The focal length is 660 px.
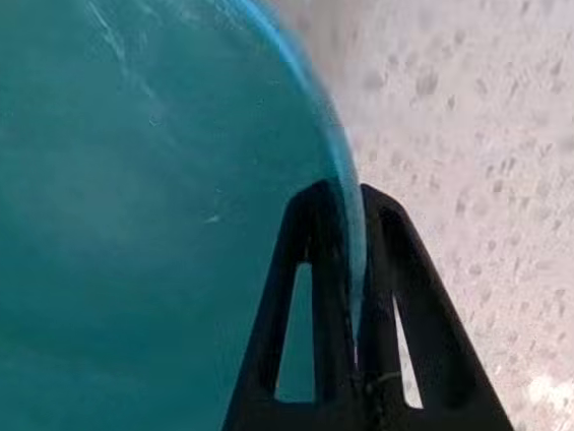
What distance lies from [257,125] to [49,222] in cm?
5.8

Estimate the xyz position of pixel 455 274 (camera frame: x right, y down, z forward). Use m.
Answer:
(0.042, 0.015, 0.165)

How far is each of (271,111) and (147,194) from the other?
3.7cm

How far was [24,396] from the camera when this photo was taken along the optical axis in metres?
0.152

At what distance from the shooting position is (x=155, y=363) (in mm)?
159

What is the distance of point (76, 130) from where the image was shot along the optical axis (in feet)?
0.501

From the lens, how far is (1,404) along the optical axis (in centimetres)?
15.0

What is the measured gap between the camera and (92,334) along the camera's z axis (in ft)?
0.530

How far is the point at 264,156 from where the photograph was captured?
149 mm

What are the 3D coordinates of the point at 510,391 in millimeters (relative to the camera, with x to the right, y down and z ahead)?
(60, 48, 176)

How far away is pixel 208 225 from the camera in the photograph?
157mm

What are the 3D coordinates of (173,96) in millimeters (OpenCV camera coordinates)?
(-26, -27, 148)

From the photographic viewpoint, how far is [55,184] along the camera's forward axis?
0.158m

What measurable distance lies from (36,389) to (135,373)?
0.023 meters

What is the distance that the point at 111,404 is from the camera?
15.5 centimetres

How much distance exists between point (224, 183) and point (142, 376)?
5.1 cm

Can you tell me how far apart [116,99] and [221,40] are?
28 mm
